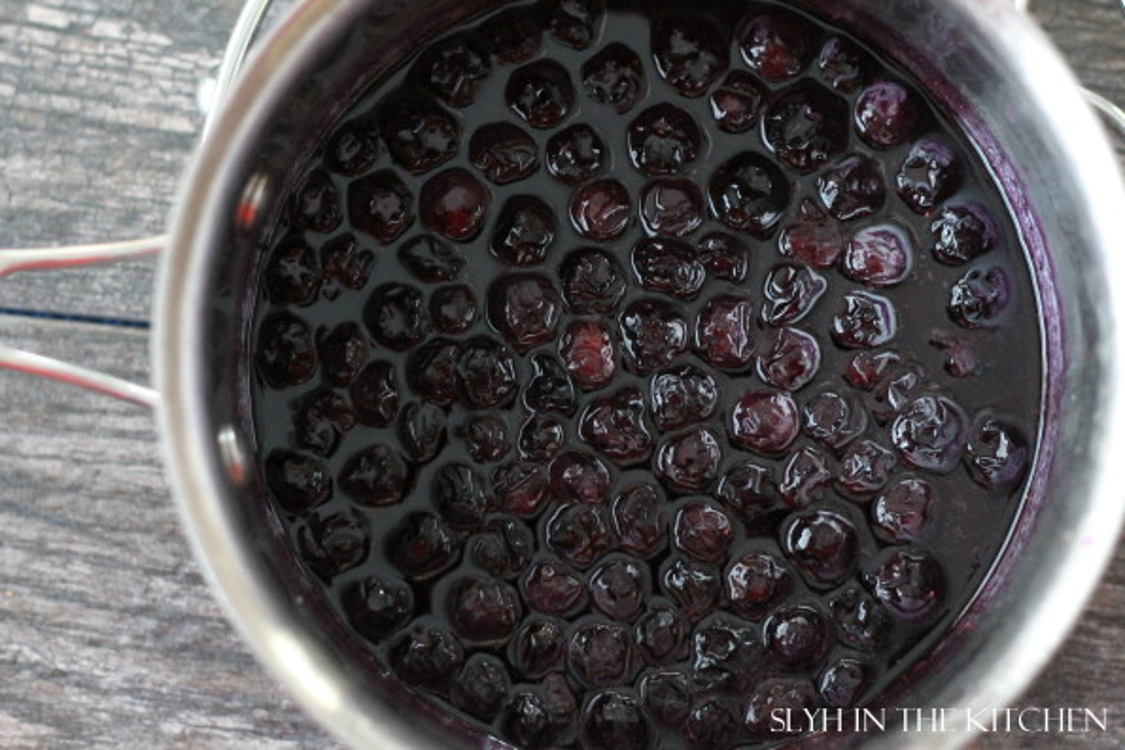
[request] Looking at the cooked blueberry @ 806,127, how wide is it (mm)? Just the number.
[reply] 15
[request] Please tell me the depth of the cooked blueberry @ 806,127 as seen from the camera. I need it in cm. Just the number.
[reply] 31.1
